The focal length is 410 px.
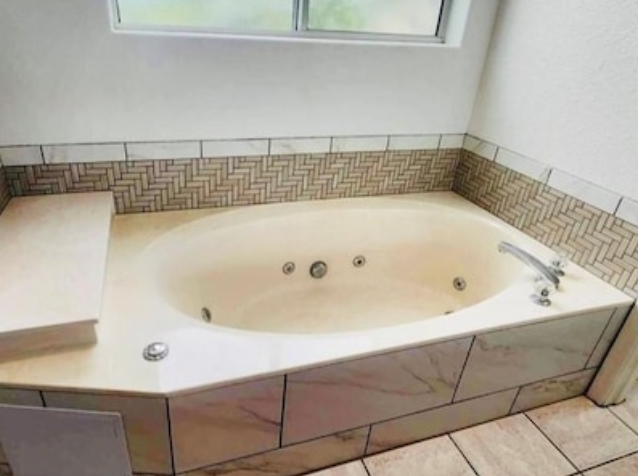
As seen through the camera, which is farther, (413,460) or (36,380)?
(413,460)

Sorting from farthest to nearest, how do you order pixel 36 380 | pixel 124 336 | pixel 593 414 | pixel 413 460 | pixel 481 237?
pixel 481 237
pixel 593 414
pixel 413 460
pixel 124 336
pixel 36 380

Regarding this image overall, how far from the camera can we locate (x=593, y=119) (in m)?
1.51

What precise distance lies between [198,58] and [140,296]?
88 cm

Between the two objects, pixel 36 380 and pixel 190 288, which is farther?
pixel 190 288

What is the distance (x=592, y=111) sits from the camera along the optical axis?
151 centimetres

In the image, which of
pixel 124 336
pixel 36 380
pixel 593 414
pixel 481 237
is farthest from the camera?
pixel 481 237

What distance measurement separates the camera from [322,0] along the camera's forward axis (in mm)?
1595

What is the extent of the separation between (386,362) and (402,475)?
417 mm

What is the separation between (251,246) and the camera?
1.76 m

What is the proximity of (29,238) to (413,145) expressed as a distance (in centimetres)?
163

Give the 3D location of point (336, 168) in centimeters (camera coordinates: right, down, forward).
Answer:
(7, -32, 188)

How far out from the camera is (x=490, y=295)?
1820 mm

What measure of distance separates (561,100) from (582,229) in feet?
1.59

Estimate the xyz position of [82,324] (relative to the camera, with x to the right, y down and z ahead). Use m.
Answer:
(-0.59, 0.21, 0.96)

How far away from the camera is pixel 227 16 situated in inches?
58.7

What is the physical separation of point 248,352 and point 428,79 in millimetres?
1423

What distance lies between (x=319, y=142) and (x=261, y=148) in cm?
26

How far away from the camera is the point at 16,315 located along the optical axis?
936mm

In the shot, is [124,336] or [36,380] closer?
[36,380]

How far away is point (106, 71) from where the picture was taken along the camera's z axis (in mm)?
1363

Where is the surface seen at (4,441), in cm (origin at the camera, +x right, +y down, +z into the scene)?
(-79, 50, 95)

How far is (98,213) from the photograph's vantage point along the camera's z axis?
4.67 feet
